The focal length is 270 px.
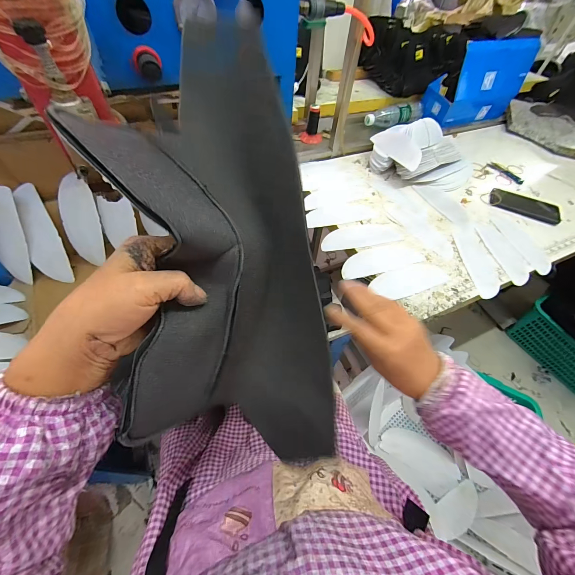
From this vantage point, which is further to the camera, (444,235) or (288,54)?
(444,235)

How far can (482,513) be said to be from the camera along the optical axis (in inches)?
27.67

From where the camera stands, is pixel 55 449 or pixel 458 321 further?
pixel 458 321

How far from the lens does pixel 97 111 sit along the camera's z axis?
0.897 ft

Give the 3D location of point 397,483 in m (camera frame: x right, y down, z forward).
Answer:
(0.181, 0.324, 0.453)

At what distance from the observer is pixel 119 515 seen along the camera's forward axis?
2.944 ft

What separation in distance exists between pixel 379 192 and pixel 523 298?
1.108 meters

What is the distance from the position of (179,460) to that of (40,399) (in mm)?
358

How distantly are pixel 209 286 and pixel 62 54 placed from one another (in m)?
0.230

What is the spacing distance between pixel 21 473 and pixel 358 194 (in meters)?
0.746

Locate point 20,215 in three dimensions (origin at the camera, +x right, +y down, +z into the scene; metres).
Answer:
(-0.508, -0.138, 0.521)

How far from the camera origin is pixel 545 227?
70.1 centimetres

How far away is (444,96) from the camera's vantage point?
92.5 centimetres

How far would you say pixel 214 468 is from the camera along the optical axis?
44.7 cm

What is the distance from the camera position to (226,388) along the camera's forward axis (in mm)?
290

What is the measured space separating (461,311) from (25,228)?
1589 millimetres

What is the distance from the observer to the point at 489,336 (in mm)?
1260

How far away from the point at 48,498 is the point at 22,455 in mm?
61

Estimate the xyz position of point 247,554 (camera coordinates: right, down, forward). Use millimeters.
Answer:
(-34, 227, 232)

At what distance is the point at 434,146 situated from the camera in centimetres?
78.2

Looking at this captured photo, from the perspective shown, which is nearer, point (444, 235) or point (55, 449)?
point (55, 449)

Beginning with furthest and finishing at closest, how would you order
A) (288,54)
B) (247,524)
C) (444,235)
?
(444,235) > (288,54) > (247,524)

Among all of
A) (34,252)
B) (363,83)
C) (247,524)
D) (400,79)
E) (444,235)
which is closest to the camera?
(247,524)
